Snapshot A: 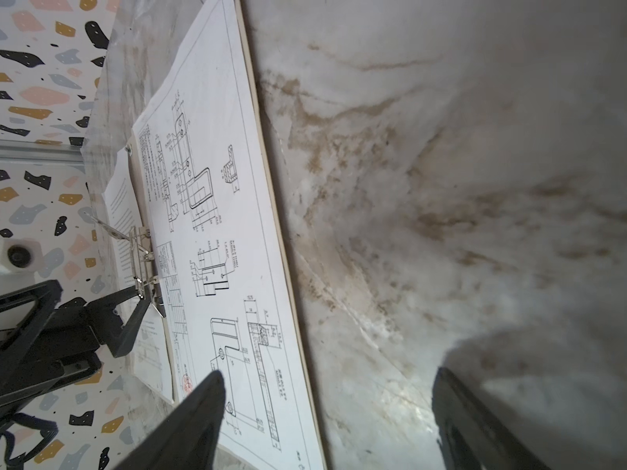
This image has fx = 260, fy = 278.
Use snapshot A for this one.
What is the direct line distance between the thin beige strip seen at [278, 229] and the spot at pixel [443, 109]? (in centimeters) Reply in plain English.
Measured in 3D, the distance from the thin beige strip seen at [278, 229] to the spot at pixel [443, 109] is 9.4 cm.
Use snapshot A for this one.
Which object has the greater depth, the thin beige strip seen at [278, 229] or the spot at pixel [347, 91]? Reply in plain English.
Of the thin beige strip seen at [278, 229] and the spot at pixel [347, 91], the more remote from the camera is the thin beige strip seen at [278, 229].
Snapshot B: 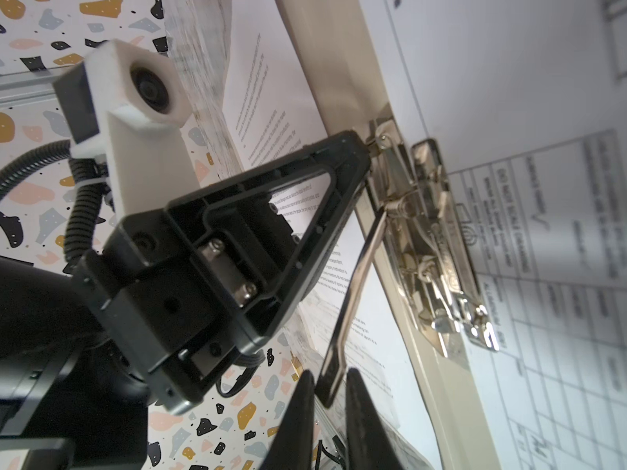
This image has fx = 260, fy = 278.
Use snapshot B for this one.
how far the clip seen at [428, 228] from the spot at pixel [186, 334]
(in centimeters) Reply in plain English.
The clip seen at [428, 228] and the spot at pixel [186, 334] sit about 9.5 cm from each other.
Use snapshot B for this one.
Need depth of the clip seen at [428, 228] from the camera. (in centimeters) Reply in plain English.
The clip seen at [428, 228] lies at roughly 9.3 cm from the camera.
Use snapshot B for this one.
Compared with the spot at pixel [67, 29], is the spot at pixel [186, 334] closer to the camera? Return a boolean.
True
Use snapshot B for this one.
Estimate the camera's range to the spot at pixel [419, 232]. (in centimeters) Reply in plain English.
The distance from the camera to the spot at pixel [419, 232] is 9.8 cm.
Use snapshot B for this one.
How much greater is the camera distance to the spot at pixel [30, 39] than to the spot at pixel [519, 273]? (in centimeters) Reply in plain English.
Relative to the camera, the spot at pixel [30, 39] is deeper than the spot at pixel [519, 273] by 33.0 cm.
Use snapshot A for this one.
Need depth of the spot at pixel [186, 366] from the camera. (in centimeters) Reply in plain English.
The camera is separated from the spot at pixel [186, 366] by 27.7 cm.
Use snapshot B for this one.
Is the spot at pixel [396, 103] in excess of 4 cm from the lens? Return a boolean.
True
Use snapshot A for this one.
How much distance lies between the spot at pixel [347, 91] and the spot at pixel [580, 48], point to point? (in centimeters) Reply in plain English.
Straight-line distance, the spot at pixel [347, 91] to the spot at pixel [580, 48]: 7.1 cm.
